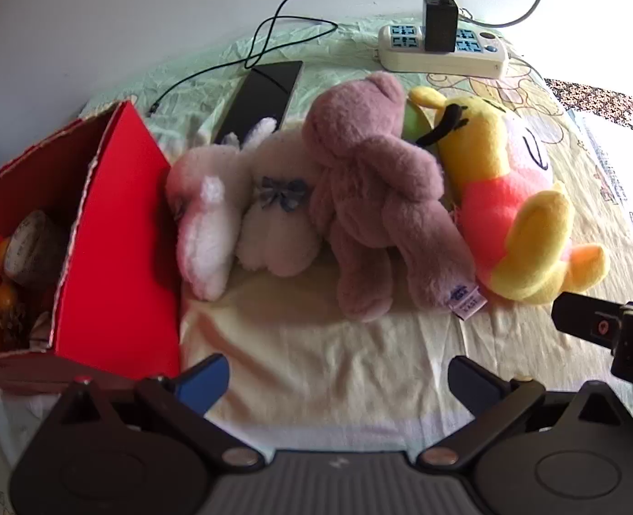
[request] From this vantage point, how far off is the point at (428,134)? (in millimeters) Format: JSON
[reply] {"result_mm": 211}
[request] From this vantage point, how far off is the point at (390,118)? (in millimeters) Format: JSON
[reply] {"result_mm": 183}
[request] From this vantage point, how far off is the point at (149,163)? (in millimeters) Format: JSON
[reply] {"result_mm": 244}
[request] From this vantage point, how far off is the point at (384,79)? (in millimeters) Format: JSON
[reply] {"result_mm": 185}
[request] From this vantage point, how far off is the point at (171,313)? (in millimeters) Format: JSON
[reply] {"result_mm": 250}
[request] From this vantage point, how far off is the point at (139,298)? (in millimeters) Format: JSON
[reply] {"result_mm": 209}
